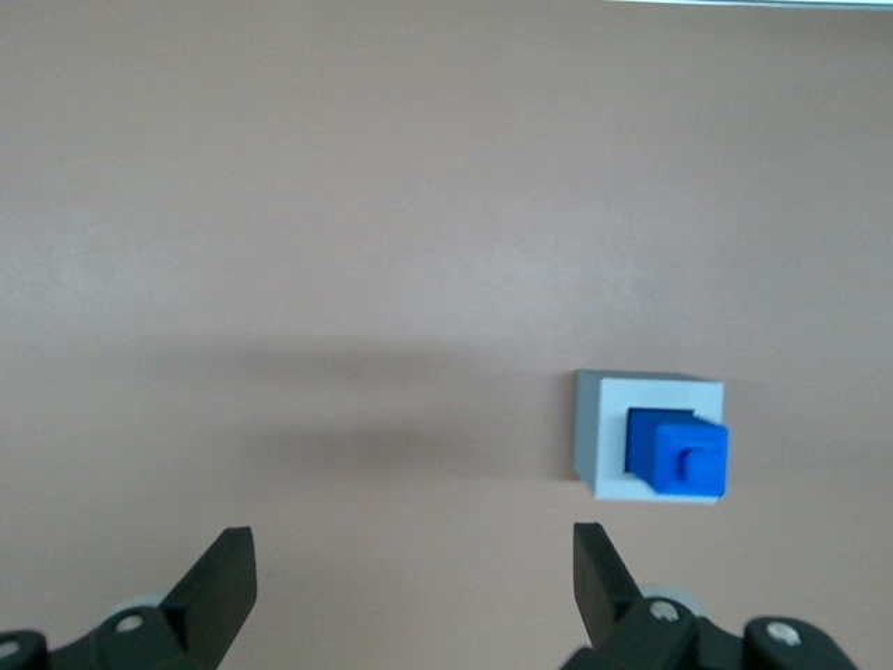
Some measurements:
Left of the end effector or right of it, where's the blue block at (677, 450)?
right

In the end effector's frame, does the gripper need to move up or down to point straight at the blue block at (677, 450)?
down

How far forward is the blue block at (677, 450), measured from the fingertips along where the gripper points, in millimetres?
177 millimetres

